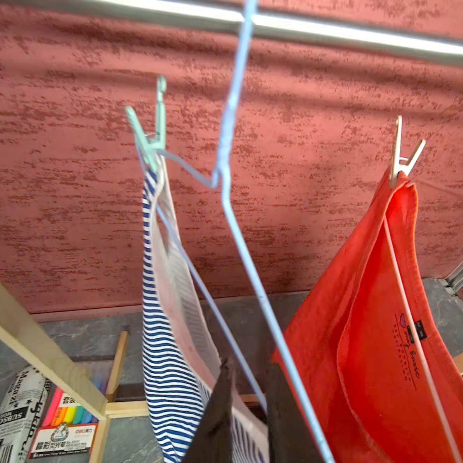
**What is the up/down distance the TCP must travel in the tool frame to align with the white clothespin near (396, 168)?**
Up by 0.012 m.

**How big is the sideways gap from the hand to the white clothespin near (396, 168), and which way?**
Right by 0.168 m.

**How much reach is still needed along the approach axis to get level with the white clothespin near (396, 168)?**
0.235 m.

